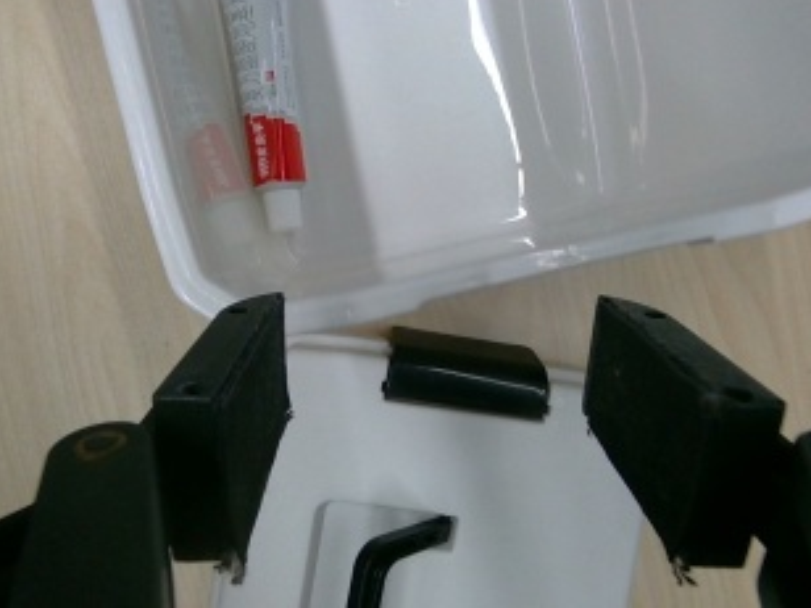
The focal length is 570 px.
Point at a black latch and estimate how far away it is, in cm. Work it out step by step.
Pixel: (467, 372)
Endpoints: (387, 361), (549, 385)
Apparent span = sqrt((549 - 387)**2 + (385 - 361)**2) = 164 px
Physical span ~ 6.8 cm
Depth = focal length * physical span / apparent span = 570 * 6.8 / 164 = 23.6 cm
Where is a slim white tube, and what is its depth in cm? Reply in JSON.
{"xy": [264, 96], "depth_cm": 22.8}
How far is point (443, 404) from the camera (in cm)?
23.2
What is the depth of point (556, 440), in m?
0.238
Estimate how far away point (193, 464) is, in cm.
7.1
